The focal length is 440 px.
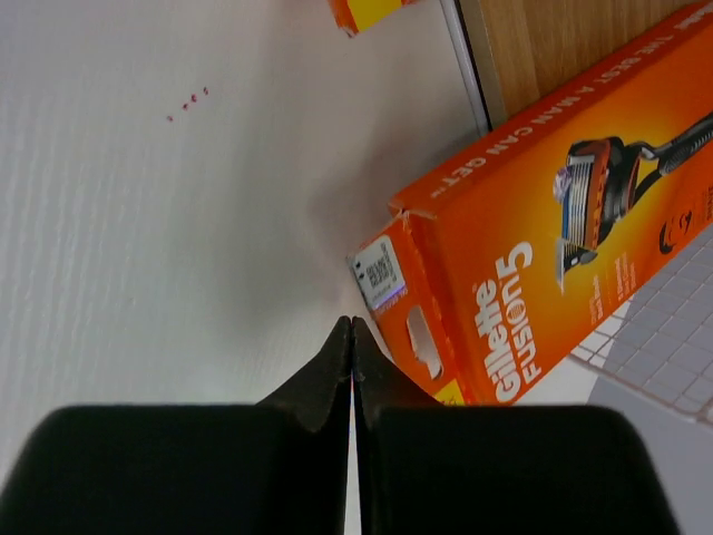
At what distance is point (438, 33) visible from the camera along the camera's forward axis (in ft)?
0.495

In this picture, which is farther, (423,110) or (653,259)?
(653,259)

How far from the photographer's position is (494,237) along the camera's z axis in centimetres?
14.2

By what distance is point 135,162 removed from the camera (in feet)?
0.385

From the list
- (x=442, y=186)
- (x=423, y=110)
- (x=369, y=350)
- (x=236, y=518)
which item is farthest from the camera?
(x=423, y=110)

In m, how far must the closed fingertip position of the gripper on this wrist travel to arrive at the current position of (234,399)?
0.050

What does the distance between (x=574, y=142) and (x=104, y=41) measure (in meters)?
0.142

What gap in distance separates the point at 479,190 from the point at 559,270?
2.26 inches

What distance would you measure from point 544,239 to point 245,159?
0.347 feet

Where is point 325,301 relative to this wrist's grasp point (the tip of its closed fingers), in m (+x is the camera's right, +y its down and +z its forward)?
(-0.009, -0.008, 0.014)

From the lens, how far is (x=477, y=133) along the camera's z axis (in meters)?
0.174

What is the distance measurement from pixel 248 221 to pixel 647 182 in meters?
0.160

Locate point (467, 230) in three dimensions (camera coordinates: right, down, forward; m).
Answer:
(0.035, -0.012, 0.134)

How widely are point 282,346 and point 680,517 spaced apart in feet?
1.059

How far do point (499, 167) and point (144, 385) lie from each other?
13.2 centimetres

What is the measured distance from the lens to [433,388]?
0.524 ft

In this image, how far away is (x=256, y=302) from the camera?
0.149m

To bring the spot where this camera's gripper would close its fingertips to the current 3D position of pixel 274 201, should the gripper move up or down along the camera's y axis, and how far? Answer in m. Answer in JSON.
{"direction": "up", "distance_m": 0.043}

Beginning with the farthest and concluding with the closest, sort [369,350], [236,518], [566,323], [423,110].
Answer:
[566,323]
[423,110]
[369,350]
[236,518]

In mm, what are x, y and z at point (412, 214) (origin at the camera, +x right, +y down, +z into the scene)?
(17, -16, 130)

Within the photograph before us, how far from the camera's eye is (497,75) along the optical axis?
15.5 cm

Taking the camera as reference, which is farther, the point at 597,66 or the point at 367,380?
the point at 597,66

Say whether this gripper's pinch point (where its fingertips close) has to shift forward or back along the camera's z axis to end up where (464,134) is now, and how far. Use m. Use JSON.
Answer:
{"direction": "forward", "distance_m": 0.022}

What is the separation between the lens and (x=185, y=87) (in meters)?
0.118

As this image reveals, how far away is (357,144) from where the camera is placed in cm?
14.9

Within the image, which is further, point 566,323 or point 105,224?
point 566,323

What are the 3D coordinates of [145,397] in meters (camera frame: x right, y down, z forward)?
(-0.068, 0.042, 0.140)
